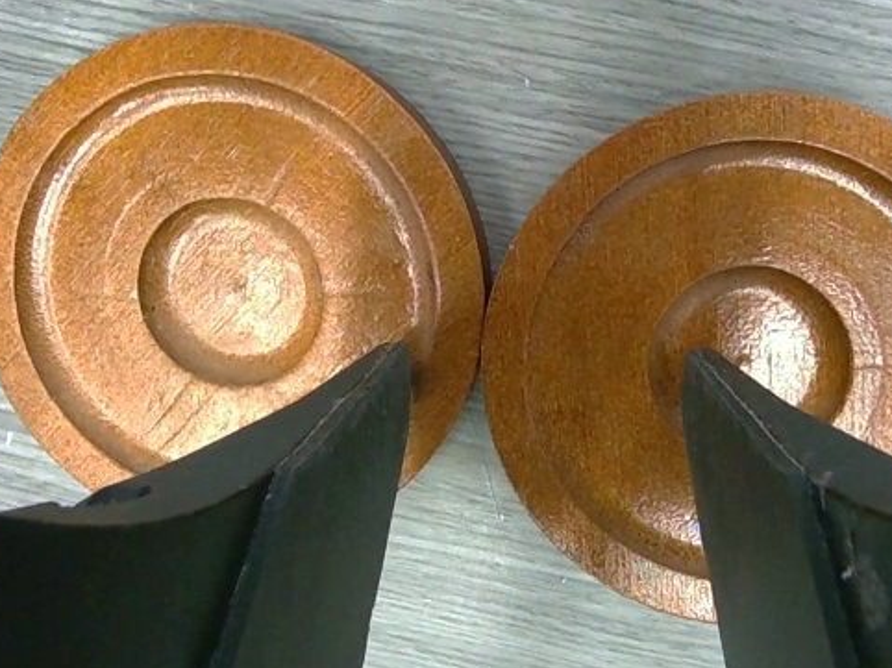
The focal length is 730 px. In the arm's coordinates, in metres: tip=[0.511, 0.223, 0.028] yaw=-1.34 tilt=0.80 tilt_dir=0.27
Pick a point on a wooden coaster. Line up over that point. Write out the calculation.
Wooden coaster: pixel (792, 235)
Spot straight below the gripper: (543, 359)
Error right in the picture ≈ 0.049 m
Error up in the picture ≈ 0.025 m
Picture right, in the arm's axes = (cos(yaw), sin(yaw)) = (cos(-1.34), sin(-1.34)) = (0.229, -0.973)
Picture up, in the arm's axes = (-sin(yaw), cos(yaw)) = (0.973, 0.229)
Move = error right × picture right + error up × picture up = 0.049 × (0.229, -0.973) + 0.025 × (0.973, 0.229) = (0.036, -0.042) m
Target = tip + move = (0.511, 0.223) + (0.036, -0.042) = (0.547, 0.181) m
Distance to move = √(0.036² + (-0.042)²) = 0.055 m
Lined up already (within 0.02 m)? 0.055 ≥ 0.02, so no
